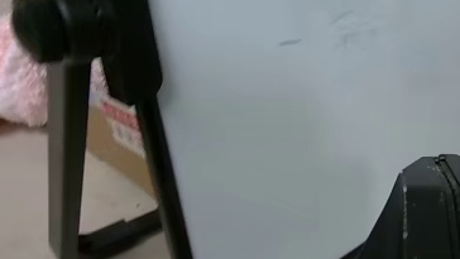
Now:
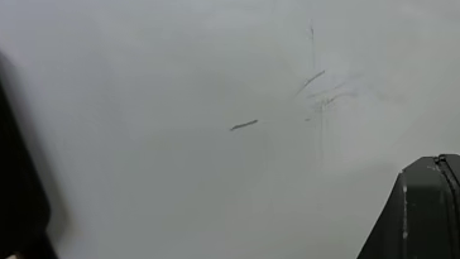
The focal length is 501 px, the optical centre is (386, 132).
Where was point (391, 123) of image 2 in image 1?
[404, 66]
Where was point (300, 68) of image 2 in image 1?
[331, 10]
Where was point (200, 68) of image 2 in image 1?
[256, 0]
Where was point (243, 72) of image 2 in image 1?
[287, 7]
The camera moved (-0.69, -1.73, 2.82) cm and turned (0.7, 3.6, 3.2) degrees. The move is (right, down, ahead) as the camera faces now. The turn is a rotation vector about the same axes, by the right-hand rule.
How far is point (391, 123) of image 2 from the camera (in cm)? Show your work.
Same point in image 1: (404, 66)
Lens distortion: small
With the camera's turn undone = (404, 66) rotated by (-0.7, -3.6, -3.2) degrees = (369, 72)
Parallax in y = 72 - 123 = -51 px
Pixels from centre = 72 - 132 = -60 px
Depth = (focal length * move down - pixels from centre * move ahead) / parallax = (501 * (-1.73) - (-60) * 2.82) / (-51) = (-866.73 - (-169.2)) / (-51) = -697.53 / (-51) = 13.7 cm
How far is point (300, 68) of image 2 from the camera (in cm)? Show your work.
Same point in image 1: (331, 10)
Lens distortion: small
With the camera's turn undone = (331, 10) rotated by (-0.7, -3.6, -3.2) degrees = (292, 20)
Parallax in y = 20 - 68 = -48 px
Pixels from centre = 20 - 132 = -112 px
Depth = (focal length * move down - pixels from centre * move ahead) / parallax = (501 * (-1.73) - (-112) * 2.82) / (-48) = (-866.73 - (-315.84)) / (-48) = -550.89 / (-48) = 11.5 cm
